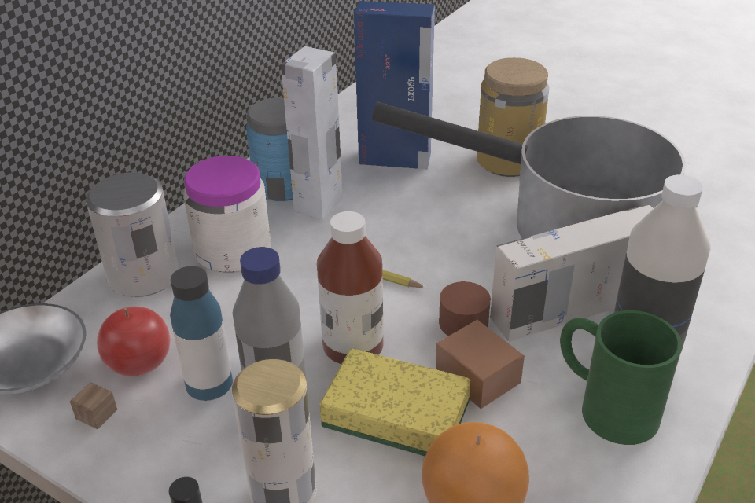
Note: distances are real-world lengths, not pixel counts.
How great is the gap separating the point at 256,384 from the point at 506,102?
1.706 feet

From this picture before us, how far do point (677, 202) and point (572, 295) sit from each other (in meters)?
0.163

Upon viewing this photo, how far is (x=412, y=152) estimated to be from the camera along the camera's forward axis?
106.7 centimetres

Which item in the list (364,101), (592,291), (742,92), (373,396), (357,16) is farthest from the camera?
(742,92)

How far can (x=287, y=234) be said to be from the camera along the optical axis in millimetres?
977

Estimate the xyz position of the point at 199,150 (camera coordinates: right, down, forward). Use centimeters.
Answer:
(-24.5, -13.9, 119.4)

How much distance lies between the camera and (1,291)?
3.223 ft

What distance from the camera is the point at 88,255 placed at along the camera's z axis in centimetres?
108.0

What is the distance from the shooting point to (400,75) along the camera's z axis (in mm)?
1005

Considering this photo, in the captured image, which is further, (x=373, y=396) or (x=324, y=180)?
(x=324, y=180)

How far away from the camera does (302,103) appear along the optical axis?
91.2cm

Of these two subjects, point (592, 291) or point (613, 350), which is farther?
point (592, 291)

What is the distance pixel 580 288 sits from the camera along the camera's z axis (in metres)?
0.830

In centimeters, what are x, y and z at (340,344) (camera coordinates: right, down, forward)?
(-3.4, 8.6, 80.0)

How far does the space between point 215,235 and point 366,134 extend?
263 millimetres

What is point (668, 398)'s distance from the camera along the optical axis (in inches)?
30.55

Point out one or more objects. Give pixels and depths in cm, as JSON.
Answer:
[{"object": "box", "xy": [393, 78], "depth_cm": 100.9}]

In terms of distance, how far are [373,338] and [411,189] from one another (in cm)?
29.1
